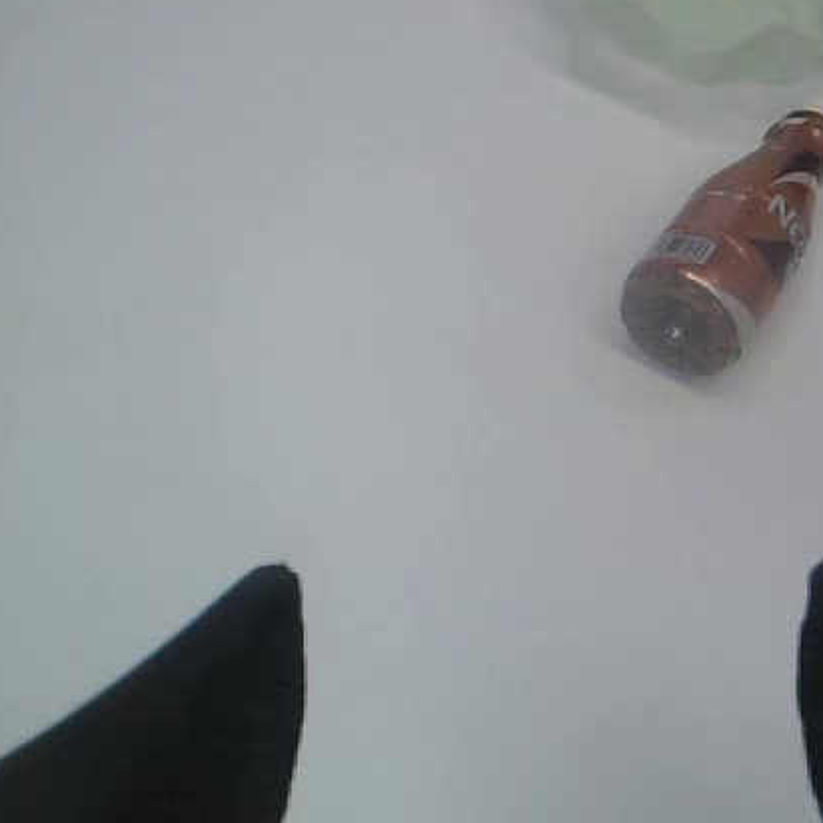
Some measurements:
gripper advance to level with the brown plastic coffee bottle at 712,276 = 27.2 cm
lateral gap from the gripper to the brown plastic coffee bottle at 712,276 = 6.6 cm to the right
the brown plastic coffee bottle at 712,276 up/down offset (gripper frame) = 2.9 cm down
